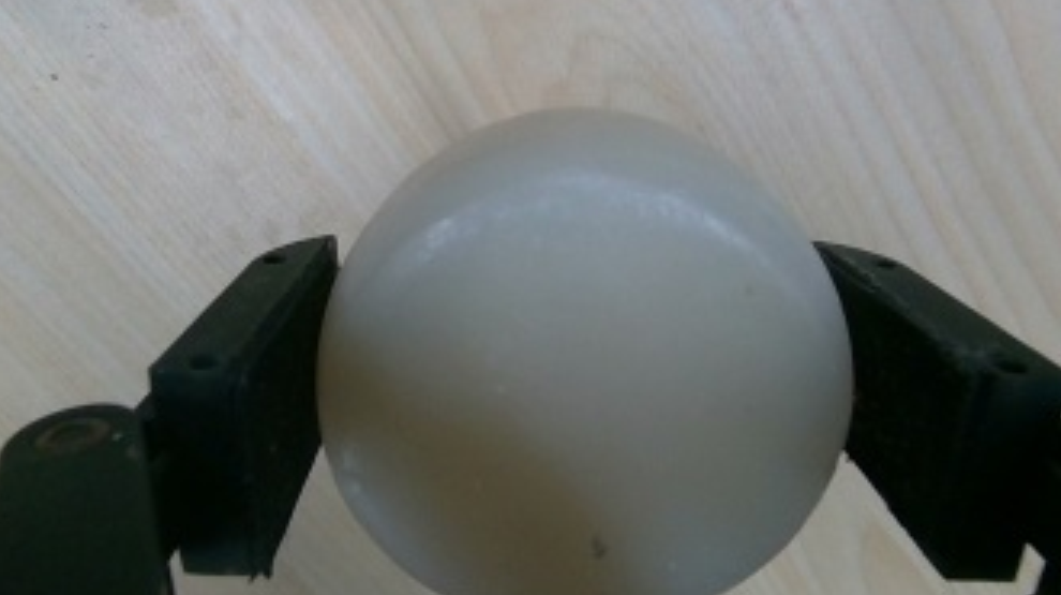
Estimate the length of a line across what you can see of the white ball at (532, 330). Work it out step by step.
Real size ≈ 5.8 cm
Endpoints: (395, 192), (763, 561)
Apparent size = √((763 - 395)² + (561 - 192)²) = 521 px
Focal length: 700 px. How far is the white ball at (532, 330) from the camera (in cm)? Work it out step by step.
Depth = focal length · real size / apparent size = 700 · 5.8 / 521 = 7.8 cm
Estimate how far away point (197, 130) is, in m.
0.16
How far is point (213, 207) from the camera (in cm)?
16.8
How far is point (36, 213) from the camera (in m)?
0.17
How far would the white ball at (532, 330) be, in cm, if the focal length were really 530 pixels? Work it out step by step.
Depth = focal length · real size / apparent size = 530 · 5.8 / 521 = 5.9 cm
